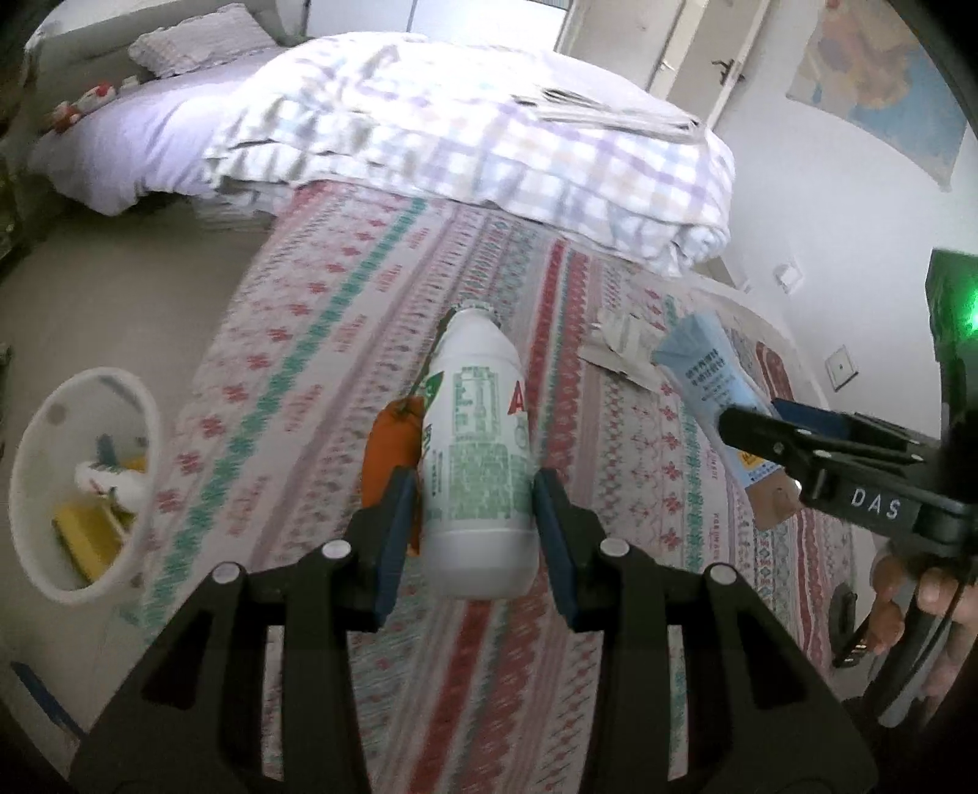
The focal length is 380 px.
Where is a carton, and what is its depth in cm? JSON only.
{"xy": [709, 379], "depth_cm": 16.4}
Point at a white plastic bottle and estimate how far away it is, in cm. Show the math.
Location: (477, 440)
Edges: (421, 452), (531, 450)
Span in the image = √((531 - 421)² + (452 - 450)²) = 110 px
Physical span ≈ 3.7 cm
Depth = focal length × physical span / span in the image = 380 × 3.7 / 110 = 12.8 cm
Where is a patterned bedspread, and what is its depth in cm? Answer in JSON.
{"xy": [343, 318], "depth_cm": 26.9}
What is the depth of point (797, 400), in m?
0.371
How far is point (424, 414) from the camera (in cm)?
13.4
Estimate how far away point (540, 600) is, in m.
0.185
